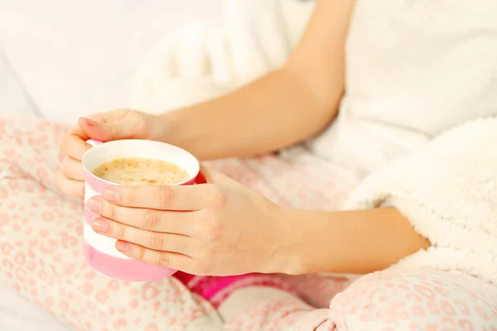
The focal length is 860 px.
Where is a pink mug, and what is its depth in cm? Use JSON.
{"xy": [96, 185], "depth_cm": 60.9}
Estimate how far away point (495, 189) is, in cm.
68.0
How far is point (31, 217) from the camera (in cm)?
71.7
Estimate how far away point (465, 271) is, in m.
0.663
